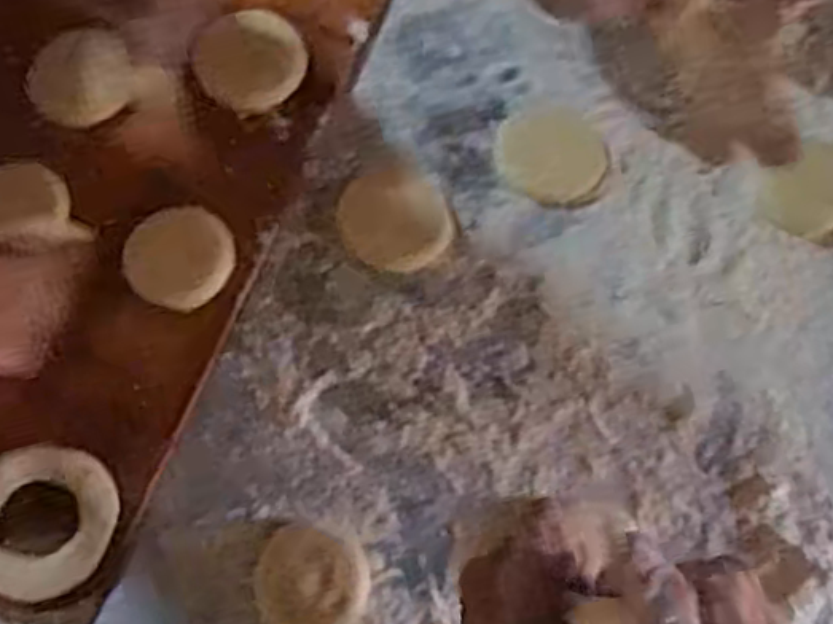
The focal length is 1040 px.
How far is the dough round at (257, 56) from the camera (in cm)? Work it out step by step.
Endpoints: (190, 63), (309, 63)
Real span ≈ 7.4 cm
Span in pixels = 309 − 190 = 119 px
Depth = focal length × real span ÷ span in pixels = 1040 × 7.4 ÷ 119 = 64.7 cm
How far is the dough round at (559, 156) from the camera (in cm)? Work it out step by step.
Endpoints: (493, 156), (610, 156)
Real span ≈ 7.1 cm
Span in pixels = 610 − 493 = 117 px
Depth = focal length × real span ÷ span in pixels = 1040 × 7.1 ÷ 117 = 63.1 cm
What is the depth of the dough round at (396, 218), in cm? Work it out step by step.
Endpoints: (334, 223), (457, 223)
Real span ≈ 7.3 cm
Span in pixels = 457 − 334 = 123 px
Depth = focal length × real span ÷ span in pixels = 1040 × 7.3 ÷ 123 = 61.7 cm
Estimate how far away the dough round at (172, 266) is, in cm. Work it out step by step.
Endpoints: (121, 259), (237, 259)
Real span ≈ 6.8 cm
Span in pixels = 237 − 121 = 116 px
Depth = focal length × real span ÷ span in pixels = 1040 × 6.8 ÷ 116 = 61.0 cm
